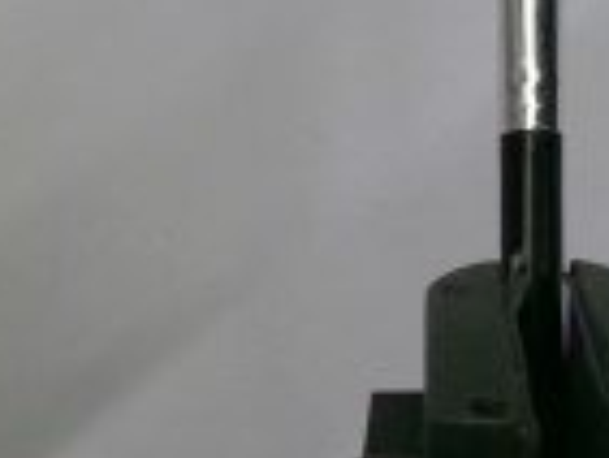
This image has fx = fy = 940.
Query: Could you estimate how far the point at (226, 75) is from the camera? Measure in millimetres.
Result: It's 181 millimetres away.
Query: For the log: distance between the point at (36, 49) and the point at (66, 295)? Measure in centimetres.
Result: That's roughly 5.1 centimetres.
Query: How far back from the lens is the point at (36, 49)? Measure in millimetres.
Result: The camera is 190 millimetres from the point at (36, 49).
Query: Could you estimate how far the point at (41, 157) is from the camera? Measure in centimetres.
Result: It's 18.0 centimetres away.
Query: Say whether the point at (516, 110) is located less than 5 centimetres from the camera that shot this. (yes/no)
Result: No
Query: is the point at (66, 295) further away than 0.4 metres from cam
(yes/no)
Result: No
